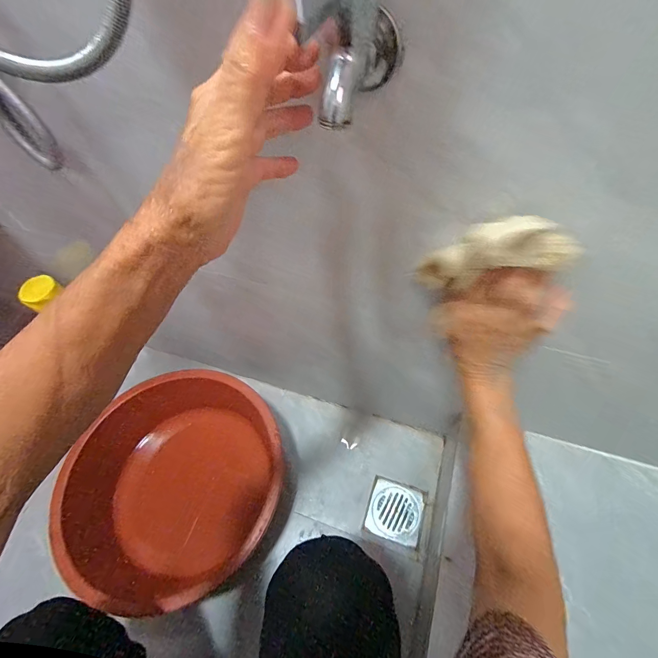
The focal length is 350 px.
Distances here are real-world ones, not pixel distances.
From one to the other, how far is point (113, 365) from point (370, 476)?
610 millimetres

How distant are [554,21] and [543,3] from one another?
0.011m

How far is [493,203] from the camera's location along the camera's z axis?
28.8 centimetres

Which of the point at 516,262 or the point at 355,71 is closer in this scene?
the point at 355,71

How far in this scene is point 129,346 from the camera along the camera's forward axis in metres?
0.206

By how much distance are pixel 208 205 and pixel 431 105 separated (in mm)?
177

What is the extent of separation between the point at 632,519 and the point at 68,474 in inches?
36.32

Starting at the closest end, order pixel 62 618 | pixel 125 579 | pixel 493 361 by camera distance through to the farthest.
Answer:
1. pixel 493 361
2. pixel 62 618
3. pixel 125 579

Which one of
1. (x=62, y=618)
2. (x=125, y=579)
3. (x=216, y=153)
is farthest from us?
(x=125, y=579)

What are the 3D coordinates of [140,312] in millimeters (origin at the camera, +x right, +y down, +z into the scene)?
(-104, -9, 194)

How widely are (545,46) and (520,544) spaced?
13.95 inches

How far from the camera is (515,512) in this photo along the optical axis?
0.305 metres

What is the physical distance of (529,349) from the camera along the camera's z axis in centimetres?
35.6

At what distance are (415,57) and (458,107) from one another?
4.2 cm

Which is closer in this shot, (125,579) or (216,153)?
(216,153)

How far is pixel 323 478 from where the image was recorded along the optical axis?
716 mm

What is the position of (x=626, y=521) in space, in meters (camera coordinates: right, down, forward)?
(0.441, 0.286, 0.524)

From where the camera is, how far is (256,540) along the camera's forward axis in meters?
0.549

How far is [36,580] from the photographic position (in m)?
0.655

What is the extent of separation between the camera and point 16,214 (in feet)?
2.217

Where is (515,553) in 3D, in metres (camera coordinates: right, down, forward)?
(0.153, 0.184, 0.290)

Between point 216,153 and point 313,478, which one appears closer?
point 216,153

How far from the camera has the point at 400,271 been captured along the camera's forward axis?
0.386 meters
